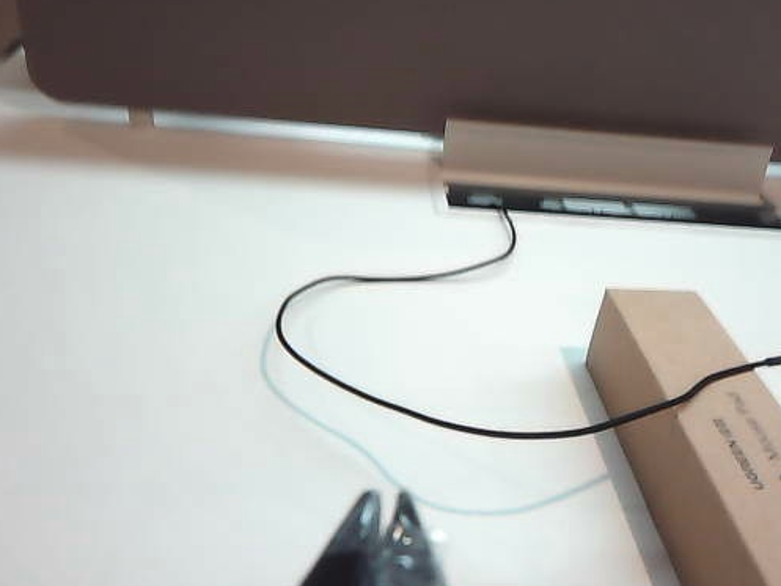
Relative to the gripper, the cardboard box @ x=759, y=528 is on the right.
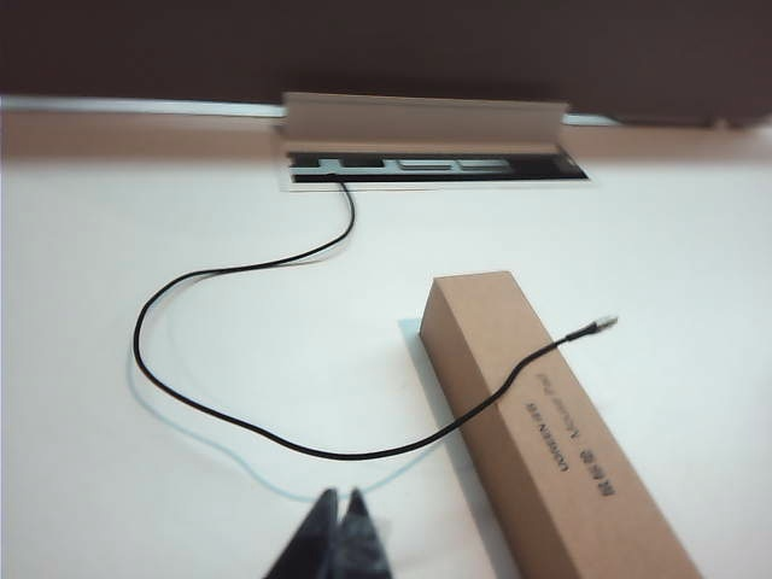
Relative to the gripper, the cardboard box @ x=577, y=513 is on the right.
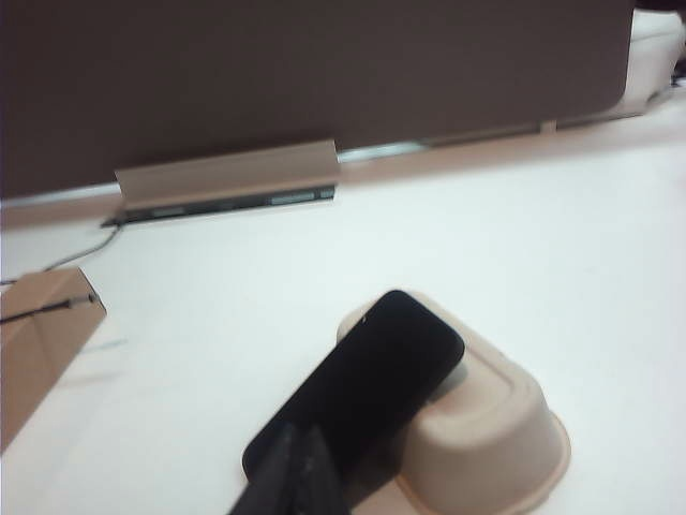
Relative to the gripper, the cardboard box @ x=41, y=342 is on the left.
